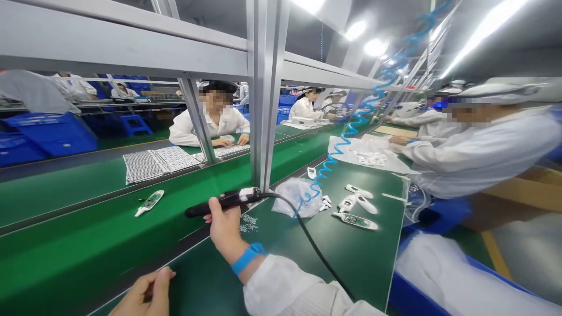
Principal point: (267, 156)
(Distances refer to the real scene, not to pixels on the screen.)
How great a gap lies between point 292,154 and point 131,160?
84.2cm

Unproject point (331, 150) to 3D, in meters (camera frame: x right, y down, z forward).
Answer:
(0.411, -0.052, 0.869)

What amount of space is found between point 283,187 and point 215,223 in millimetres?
261

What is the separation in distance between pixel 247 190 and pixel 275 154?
53.0 centimetres

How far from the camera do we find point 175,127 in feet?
2.675

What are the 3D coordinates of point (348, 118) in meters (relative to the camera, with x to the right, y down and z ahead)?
(1.168, -0.714, 1.941)

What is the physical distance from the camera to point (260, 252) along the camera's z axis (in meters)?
0.239

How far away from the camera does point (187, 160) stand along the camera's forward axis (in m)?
0.697

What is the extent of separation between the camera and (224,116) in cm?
100.0

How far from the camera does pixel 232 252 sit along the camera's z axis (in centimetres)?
24.7

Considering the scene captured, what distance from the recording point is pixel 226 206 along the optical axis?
30.5 centimetres

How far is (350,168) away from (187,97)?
82.3 centimetres

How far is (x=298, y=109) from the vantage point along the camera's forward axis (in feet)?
5.434

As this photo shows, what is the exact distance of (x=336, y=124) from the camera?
171.7 centimetres

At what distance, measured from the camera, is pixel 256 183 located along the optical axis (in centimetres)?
38.8

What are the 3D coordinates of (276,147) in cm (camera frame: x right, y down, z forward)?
(6.4, -8.5, 92.5)
